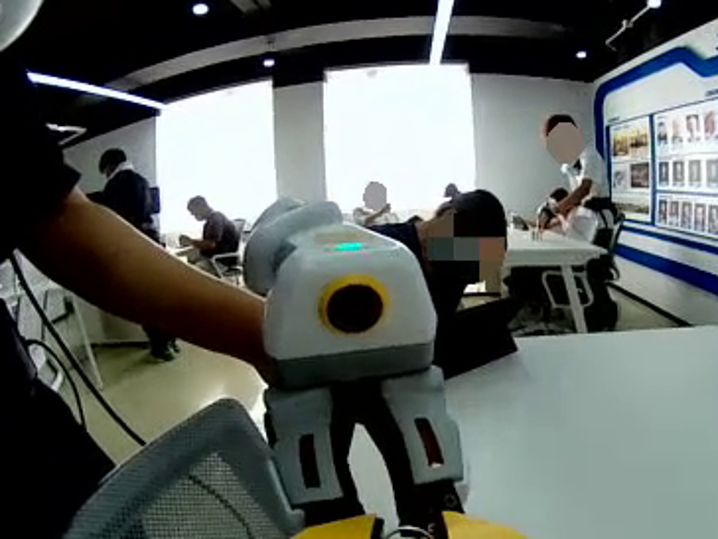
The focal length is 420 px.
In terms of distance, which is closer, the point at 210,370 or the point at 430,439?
the point at 430,439

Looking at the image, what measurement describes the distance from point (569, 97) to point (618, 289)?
2343 mm

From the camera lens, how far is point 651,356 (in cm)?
63.4

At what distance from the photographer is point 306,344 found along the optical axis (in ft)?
0.561

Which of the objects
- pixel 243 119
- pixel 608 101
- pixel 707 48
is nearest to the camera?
pixel 707 48

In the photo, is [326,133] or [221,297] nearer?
[221,297]

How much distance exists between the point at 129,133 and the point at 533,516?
6272 mm

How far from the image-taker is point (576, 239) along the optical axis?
2.454m

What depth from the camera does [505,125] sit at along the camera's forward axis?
4386 millimetres

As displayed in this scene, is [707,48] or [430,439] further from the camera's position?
[707,48]

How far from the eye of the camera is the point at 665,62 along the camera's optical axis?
2.545 meters

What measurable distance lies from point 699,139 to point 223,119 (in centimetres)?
499.0

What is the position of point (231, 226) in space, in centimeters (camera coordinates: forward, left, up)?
(400.4, 126.6, 44.8)

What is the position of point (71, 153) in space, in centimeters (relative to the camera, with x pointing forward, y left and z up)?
(524.6, 454.6, 195.2)

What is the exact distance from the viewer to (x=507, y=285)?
8.833 feet

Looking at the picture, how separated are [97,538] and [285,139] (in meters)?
4.923

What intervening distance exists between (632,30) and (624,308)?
9.297 feet

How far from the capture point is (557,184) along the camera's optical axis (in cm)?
435.2

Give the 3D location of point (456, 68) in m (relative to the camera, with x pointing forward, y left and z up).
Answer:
(4.363, -1.053, 2.375)

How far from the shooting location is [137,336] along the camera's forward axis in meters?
3.405

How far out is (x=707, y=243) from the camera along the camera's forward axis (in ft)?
7.568

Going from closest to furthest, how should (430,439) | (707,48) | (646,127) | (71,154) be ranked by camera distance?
(430,439)
(707,48)
(646,127)
(71,154)

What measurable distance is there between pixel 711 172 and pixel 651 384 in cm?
281.9
